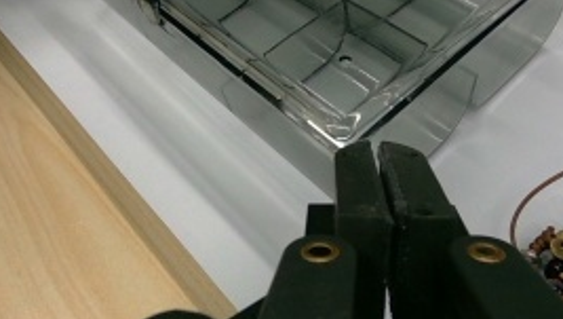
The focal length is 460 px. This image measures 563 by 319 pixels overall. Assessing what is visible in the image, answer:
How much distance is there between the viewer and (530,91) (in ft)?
0.554

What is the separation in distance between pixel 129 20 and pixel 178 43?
6.0 centimetres

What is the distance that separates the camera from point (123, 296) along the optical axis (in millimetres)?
173

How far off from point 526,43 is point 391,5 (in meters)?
0.063

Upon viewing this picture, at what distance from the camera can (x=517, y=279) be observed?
5.9 centimetres

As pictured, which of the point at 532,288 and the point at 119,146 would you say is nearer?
the point at 532,288

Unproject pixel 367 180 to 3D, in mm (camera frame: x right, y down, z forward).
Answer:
(16, 4, 83)

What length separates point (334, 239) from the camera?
7.0cm

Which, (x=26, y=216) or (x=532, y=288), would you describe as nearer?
(x=532, y=288)

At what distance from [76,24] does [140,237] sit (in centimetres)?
12.1

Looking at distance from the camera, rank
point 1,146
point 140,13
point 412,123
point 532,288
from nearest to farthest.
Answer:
point 532,288
point 412,123
point 140,13
point 1,146

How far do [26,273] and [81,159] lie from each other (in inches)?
2.04

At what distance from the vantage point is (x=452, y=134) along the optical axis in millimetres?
165

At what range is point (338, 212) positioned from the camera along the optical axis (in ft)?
0.242

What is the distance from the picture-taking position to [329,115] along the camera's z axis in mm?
119

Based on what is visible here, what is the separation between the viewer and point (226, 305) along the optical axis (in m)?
0.149

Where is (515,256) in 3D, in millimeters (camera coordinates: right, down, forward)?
(34, 14, 64)
